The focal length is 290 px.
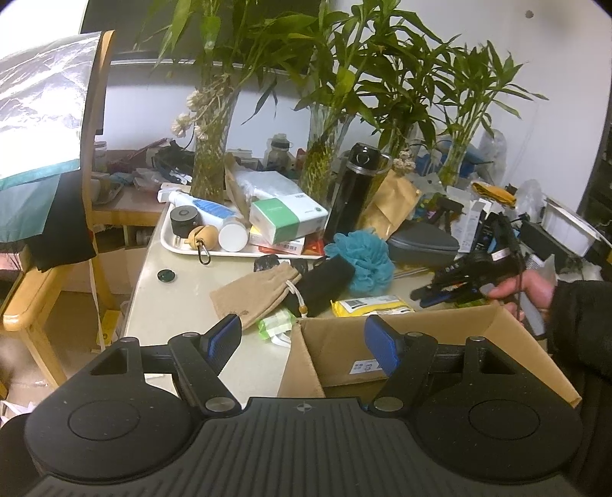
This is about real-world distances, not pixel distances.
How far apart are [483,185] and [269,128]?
2.844 ft

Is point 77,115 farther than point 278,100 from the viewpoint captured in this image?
No

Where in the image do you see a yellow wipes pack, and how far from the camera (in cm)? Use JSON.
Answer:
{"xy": [369, 306], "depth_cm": 42.7}

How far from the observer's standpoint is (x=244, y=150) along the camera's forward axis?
102.3cm

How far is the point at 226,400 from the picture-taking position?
0.205 feet

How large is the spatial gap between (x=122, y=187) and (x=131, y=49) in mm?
548

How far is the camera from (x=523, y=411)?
1.80 inches

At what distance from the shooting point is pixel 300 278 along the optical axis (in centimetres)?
39.6

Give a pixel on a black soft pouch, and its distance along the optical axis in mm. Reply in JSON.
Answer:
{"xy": [323, 285], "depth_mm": 425}

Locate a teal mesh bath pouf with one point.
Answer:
(362, 262)

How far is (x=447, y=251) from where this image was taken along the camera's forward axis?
61.7cm

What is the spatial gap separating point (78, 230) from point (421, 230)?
80.8 cm

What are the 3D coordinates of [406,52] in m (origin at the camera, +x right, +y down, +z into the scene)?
(0.245, -0.479, 0.515)

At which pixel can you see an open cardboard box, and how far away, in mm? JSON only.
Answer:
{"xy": [440, 324], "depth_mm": 247}

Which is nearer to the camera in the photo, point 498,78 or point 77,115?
point 77,115

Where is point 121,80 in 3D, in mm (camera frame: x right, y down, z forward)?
(-721, -692, 790)

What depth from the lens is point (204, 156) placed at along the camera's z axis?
1.911 feet

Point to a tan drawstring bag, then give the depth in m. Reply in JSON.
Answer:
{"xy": [254, 293], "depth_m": 0.396}

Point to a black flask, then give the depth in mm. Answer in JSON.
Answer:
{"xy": [354, 191], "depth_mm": 553}

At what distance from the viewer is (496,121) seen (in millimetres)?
1211

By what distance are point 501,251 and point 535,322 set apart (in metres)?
0.110

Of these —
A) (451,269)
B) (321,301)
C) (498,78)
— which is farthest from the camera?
(498,78)

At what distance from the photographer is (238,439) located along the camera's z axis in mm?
49
